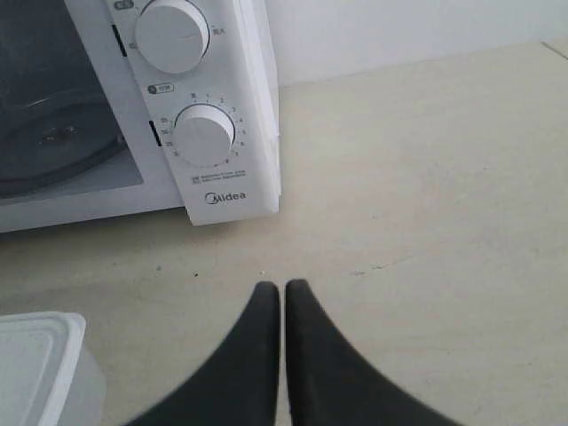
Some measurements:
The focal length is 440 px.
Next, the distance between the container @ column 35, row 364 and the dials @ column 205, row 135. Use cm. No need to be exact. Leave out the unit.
18
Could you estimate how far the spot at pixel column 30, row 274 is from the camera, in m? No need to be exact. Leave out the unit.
0.41
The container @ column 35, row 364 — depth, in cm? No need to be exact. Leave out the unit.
23
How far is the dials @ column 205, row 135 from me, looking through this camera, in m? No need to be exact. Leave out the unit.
0.32
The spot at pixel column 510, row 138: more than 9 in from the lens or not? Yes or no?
Yes.
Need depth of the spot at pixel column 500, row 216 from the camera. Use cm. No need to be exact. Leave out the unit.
37
